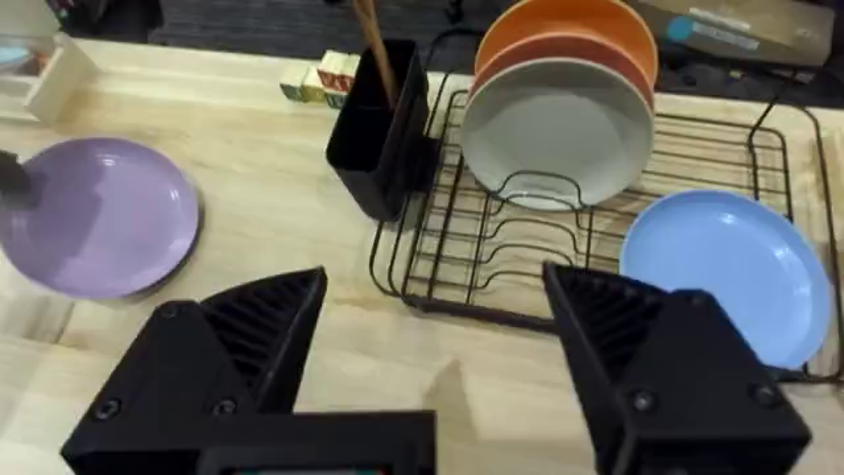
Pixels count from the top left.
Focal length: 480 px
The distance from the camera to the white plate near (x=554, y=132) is 47 centimeters.
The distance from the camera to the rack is 50 centimeters.
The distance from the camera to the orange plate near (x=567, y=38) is 40 centimeters.
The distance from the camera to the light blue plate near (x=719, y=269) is 46 centimeters.
